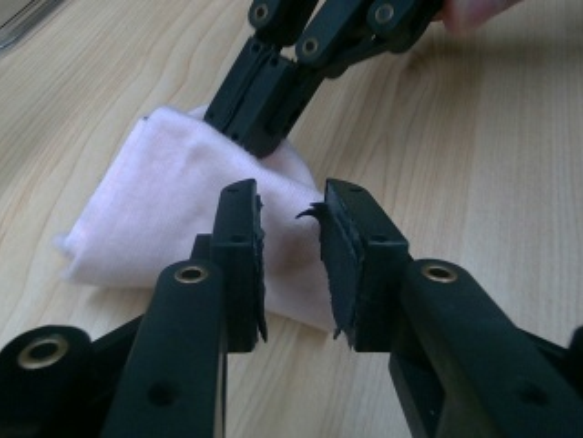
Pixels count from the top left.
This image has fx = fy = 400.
The distance from the camera to point x=121, y=198 is 4.6 inches.
In camera coordinates, point x=421, y=41 has a depth of 8.8 inches.
Going straight from point x=421, y=41 to point x=157, y=188 covers 7.0 inches.
The range from the camera to point x=569, y=187 is 6.7 inches.
Point x=265, y=139 appears at a camera distance of 5.2 inches.
Relative to point x=157, y=188, point x=64, y=170 is further back by 2.2 inches.
Point x=39, y=208 is at a depth of 6.4 inches.
